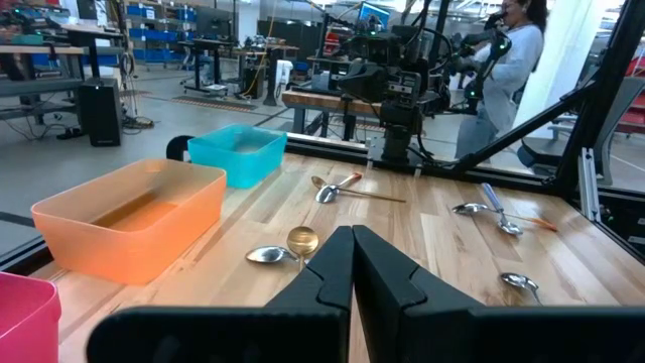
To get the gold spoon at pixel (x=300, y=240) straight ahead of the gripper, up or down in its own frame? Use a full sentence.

In the gripper frame, pointing straight at the gold spoon at pixel (x=300, y=240) requires the gripper to move down.

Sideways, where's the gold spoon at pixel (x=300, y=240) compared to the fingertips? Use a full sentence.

Measured left/right from the fingertips, the gold spoon at pixel (x=300, y=240) sits 42 mm left.

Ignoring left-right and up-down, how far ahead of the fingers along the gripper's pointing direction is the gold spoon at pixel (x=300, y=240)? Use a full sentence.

Along where the gripper points, the separation between its tips and the gold spoon at pixel (x=300, y=240) is 275 mm.

